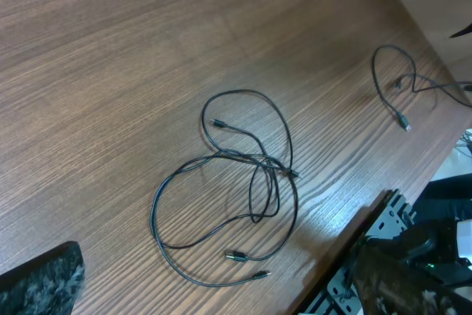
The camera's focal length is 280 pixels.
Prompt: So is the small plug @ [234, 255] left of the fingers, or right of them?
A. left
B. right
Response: B

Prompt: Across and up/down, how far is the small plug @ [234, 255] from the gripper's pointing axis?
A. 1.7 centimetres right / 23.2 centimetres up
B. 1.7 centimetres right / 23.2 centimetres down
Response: B

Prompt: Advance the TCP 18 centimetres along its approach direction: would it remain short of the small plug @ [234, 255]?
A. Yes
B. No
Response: A

